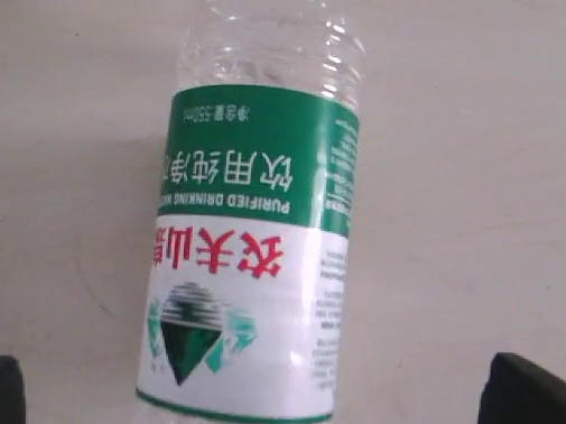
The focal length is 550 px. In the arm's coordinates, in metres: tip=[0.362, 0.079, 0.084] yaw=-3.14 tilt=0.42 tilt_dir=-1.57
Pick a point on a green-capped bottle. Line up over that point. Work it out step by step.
Green-capped bottle: pixel (243, 280)
Going straight down, the gripper lands at: (254, 374)
Error right in the image ≈ -0.003 m
Error up in the image ≈ 0.024 m
Image right, in the arm's axes = (cos(yaw), sin(yaw)) = (cos(-3.14), sin(-3.14)) = (-1.000, -0.002)
Image up, in the arm's axes = (-sin(yaw), cos(yaw)) = (0.002, -1.000)
Move = error right · image right + error up · image up = -0.003 · (-1.000, -0.002) + 0.024 · (0.002, -1.000) = (0.003, -0.024) m
Target = tip + move = (0.362, 0.079) + (0.003, -0.024) = (0.365, 0.055) m
Length of the move = √(0.003² + (-0.024)²) = 0.024 m
Already lined up (within 0.02 m)? 0.024 ≥ 0.02, so no
